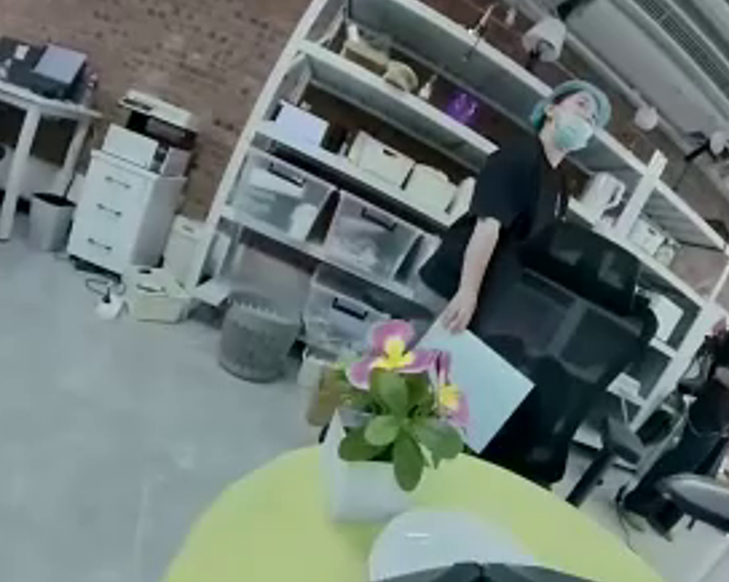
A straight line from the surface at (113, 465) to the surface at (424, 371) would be 1.13 metres long.
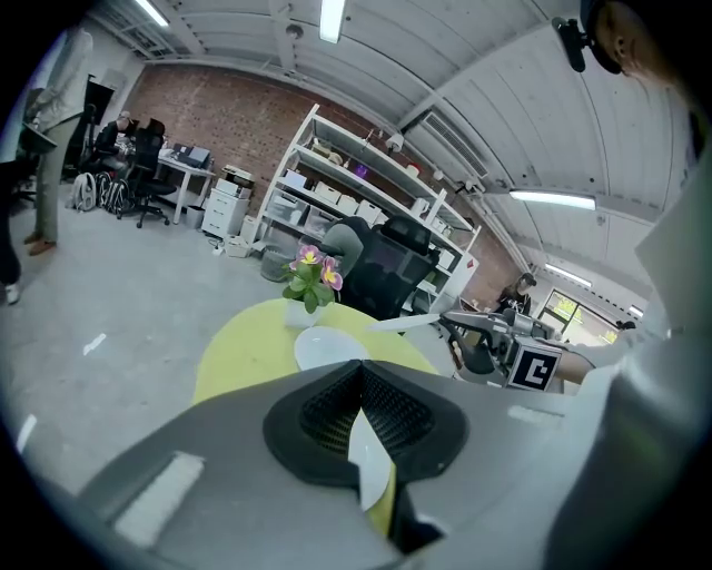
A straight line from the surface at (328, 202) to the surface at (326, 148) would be 0.67 metres long.
